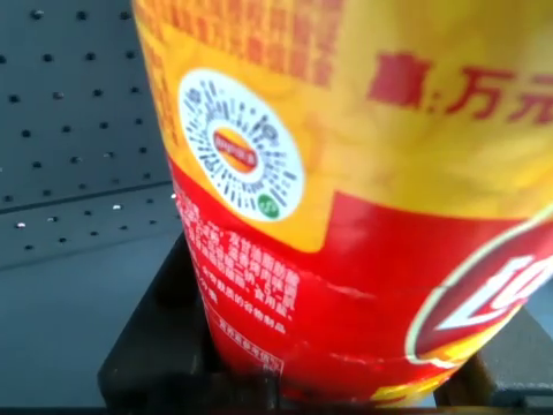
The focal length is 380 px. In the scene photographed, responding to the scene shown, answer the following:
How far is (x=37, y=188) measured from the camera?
263 millimetres

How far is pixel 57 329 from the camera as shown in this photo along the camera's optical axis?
25.7 centimetres

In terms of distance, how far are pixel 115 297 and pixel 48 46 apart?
16.9cm

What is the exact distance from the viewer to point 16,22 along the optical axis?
205 mm

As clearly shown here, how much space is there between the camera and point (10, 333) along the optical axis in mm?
251

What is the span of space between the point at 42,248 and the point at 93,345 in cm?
9.1

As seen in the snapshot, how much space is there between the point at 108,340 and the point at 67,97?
0.16 metres

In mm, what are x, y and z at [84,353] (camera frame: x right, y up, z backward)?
(-124, -94, -246)

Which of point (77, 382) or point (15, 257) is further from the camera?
point (15, 257)

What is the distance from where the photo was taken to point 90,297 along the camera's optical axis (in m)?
0.28

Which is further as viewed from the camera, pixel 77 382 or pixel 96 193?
pixel 96 193

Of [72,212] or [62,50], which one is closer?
[62,50]

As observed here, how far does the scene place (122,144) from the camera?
10.69 inches

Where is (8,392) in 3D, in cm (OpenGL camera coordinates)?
(-15.6, -10.8, -22.3)

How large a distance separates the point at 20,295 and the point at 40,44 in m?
0.17

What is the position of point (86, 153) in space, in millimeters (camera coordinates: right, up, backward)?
(-130, 36, -264)

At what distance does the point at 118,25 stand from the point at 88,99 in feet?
0.16

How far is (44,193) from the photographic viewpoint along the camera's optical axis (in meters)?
0.27

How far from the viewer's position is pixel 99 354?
24.7cm

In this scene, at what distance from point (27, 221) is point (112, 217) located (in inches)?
2.21

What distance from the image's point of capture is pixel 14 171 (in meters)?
0.25
